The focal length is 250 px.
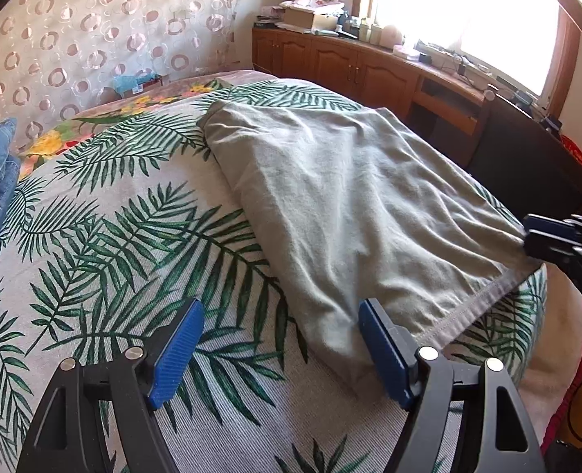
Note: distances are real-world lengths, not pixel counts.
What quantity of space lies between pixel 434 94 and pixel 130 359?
51.18 inches

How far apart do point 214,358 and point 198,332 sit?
0.016 metres

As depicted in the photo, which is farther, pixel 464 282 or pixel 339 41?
pixel 339 41

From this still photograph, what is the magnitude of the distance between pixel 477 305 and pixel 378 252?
7.6 cm

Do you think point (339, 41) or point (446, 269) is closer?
point (446, 269)

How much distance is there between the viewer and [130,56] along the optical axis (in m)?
1.131

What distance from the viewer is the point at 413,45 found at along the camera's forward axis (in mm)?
979

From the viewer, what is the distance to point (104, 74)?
1.092m

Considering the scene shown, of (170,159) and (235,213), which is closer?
(235,213)

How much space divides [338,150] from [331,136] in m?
0.026

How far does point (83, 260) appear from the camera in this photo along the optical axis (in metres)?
0.129

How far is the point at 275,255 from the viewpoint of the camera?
0.135 meters

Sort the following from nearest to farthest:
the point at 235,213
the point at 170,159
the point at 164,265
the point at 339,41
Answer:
the point at 164,265, the point at 235,213, the point at 170,159, the point at 339,41

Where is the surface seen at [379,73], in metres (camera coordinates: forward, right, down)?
(1.034, 0.457, -0.826)

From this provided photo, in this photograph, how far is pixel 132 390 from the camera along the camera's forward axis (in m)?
0.051

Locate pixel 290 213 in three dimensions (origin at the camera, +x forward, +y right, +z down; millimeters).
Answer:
(145, 0, -13)

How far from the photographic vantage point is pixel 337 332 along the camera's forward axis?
11.0 cm

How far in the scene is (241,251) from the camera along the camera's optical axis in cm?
14.5

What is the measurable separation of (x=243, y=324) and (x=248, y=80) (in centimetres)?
124.7

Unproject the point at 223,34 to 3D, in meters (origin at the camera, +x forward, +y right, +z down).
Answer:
(1.374, -0.479, -1.493)

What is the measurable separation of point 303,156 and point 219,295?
114mm

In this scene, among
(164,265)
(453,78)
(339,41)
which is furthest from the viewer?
(339,41)

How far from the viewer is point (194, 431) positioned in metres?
0.081
